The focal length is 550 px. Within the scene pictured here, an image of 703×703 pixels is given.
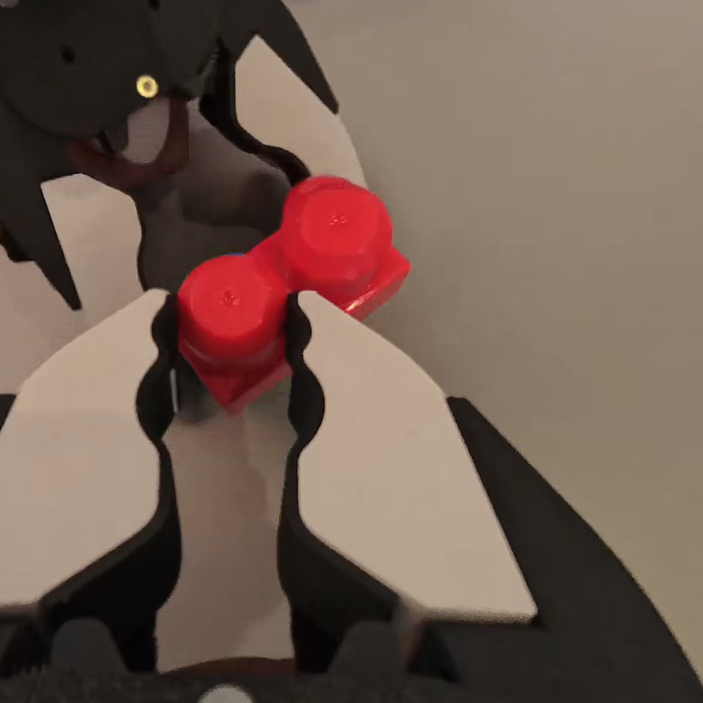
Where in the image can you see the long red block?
(294,287)

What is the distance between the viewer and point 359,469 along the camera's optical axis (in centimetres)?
8.2

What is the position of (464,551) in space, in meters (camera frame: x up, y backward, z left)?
(-0.025, -0.074, -0.012)

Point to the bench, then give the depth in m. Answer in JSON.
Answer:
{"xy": [643, 180], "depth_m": 0.259}

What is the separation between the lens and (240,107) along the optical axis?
177mm

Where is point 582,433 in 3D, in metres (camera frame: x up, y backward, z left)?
(-0.028, -0.219, -0.077)

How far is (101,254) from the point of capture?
0.161 m

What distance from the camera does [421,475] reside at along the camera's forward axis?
0.274 ft

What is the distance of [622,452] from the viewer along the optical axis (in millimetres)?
218

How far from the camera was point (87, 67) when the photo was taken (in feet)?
0.470

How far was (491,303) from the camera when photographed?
235mm

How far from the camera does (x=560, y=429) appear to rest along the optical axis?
21.9 cm
